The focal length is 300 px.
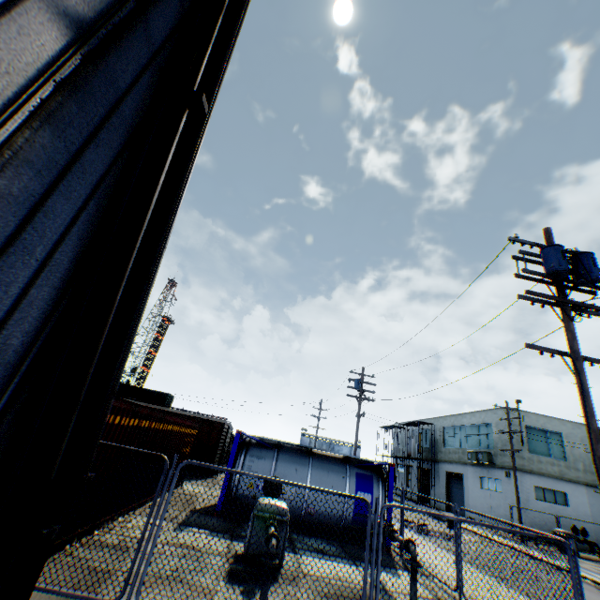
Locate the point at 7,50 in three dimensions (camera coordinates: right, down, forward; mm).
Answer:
(-1852, -1579, 1896)

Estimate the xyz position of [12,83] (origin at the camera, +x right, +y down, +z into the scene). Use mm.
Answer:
(-1889, -1421, 1973)

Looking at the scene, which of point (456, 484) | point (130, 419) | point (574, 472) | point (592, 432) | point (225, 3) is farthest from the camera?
point (456, 484)

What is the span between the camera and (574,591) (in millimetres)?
5273

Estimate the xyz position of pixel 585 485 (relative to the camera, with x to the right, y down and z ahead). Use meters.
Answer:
(24.80, 16.09, 26.06)

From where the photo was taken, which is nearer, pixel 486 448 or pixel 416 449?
pixel 486 448

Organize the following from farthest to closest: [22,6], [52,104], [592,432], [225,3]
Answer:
[592,432], [225,3], [52,104], [22,6]

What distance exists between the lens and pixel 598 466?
6.16 metres

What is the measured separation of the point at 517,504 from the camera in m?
22.8

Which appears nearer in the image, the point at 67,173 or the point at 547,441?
the point at 67,173

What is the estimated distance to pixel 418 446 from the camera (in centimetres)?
3659

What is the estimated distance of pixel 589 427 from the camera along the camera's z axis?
6508mm

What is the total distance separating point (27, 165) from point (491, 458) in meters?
36.2

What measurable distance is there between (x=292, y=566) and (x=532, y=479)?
2816cm

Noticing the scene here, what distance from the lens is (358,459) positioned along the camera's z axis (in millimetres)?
13477

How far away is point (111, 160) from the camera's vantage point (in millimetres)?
3041

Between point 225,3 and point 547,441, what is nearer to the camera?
point 225,3

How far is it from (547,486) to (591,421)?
27650 mm

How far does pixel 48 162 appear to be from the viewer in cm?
235

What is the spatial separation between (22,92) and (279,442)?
13.8 meters

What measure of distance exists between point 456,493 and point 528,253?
115ft

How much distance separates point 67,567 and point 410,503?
36103mm

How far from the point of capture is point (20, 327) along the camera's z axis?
244 centimetres
